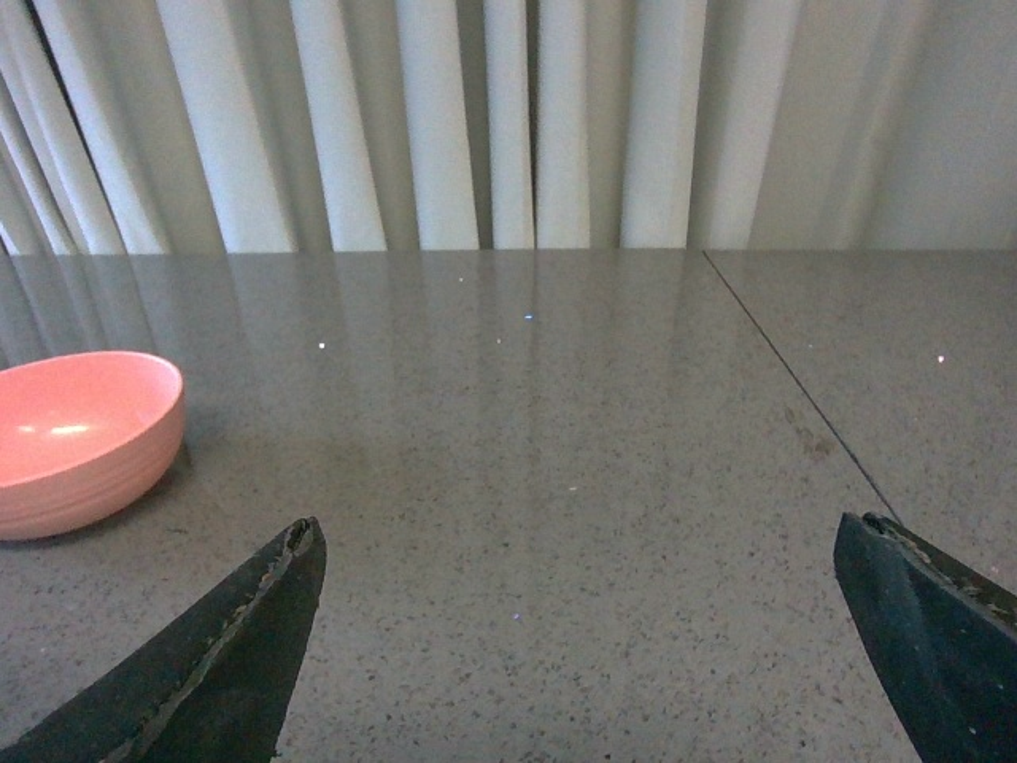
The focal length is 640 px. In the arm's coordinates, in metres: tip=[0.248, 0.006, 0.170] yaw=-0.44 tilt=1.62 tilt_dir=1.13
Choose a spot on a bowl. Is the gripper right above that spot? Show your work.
Bowl: pixel (80, 441)
Going straight down, the gripper lands: below the image
Offset right in the image ≈ -0.268 m
Offset up in the image ≈ 0.236 m
Image right, in the arm's axes = (cos(yaw), sin(yaw)) = (cos(-0.44), sin(-0.44)) = (0.905, -0.426)
Image up, in the arm's axes = (-sin(yaw), cos(yaw)) = (0.426, 0.905)
Move = offset right × image right + offset up × image up = -0.268 × (0.905, -0.426) + 0.236 × (0.426, 0.905) = (-0.142, 0.328) m
Goal = tip + move = (0.248, 0.006) + (-0.142, 0.328) = (0.106, 0.334) m
Length of the move = √((-0.142)² + 0.328²) = 0.357 m
Lined up (within 0.02 m)? 0.357 ≥ 0.02, so no
